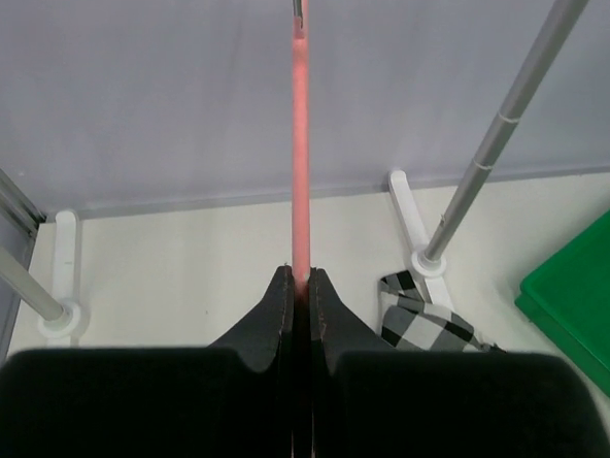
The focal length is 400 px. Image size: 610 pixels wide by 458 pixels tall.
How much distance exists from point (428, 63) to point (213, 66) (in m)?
0.280

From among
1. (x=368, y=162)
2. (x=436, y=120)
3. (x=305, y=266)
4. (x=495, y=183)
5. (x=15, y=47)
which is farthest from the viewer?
(x=495, y=183)

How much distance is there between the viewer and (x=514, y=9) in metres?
0.481

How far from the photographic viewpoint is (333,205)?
705 millimetres

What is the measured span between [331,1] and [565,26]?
24.6 centimetres

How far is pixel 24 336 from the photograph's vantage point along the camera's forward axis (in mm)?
554

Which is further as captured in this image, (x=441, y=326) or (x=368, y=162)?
(x=368, y=162)

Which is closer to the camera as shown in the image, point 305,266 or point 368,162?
point 305,266

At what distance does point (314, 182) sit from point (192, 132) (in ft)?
0.764

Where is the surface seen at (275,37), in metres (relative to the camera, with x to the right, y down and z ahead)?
(-0.035, -0.225, 0.471)

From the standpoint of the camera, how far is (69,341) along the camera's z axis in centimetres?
53.9

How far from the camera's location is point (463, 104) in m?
0.604

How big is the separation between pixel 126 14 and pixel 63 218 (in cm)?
35.8

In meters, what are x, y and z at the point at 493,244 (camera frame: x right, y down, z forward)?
(0.319, 0.027, 0.674)

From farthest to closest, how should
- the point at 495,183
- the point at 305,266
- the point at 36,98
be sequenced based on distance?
1. the point at 495,183
2. the point at 36,98
3. the point at 305,266

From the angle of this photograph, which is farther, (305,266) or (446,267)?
(446,267)

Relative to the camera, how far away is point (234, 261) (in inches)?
25.05

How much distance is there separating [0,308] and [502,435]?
2.372ft

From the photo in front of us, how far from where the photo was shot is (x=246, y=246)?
2.142 ft

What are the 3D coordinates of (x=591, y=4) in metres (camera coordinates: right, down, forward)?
(0.358, -0.280, 0.490)

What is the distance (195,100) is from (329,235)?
29.4 cm

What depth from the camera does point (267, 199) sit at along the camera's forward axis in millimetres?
710

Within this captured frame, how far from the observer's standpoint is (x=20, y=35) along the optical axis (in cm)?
42.8
